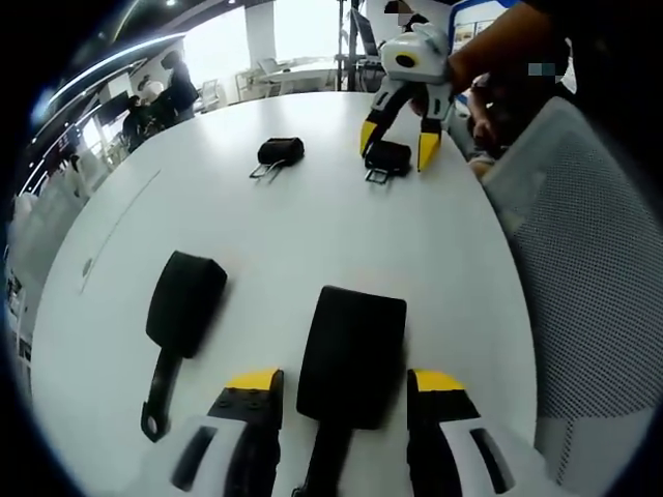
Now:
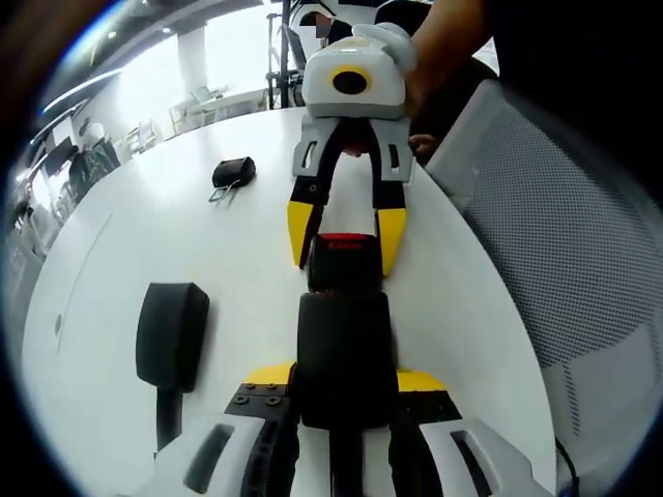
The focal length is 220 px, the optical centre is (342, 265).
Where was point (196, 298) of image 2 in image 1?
[212, 274]
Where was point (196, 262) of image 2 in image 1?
[225, 236]
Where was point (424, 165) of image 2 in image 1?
[482, 173]
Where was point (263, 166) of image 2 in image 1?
[314, 147]
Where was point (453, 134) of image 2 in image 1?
[517, 146]
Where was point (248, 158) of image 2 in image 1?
[297, 139]
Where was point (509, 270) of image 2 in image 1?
[544, 313]
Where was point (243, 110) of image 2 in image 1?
[311, 86]
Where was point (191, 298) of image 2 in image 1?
[207, 274]
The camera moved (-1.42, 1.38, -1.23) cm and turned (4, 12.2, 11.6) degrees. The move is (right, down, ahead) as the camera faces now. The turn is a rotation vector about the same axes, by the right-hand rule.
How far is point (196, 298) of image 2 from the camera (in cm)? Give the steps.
Match in image 1: (212, 274)
Lens distortion: too large to triangulate
Estimated depth ~ 12.4 cm
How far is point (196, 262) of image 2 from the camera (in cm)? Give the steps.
Match in image 1: (225, 236)
Lens distortion: too large to triangulate
Estimated depth ~ 17.0 cm
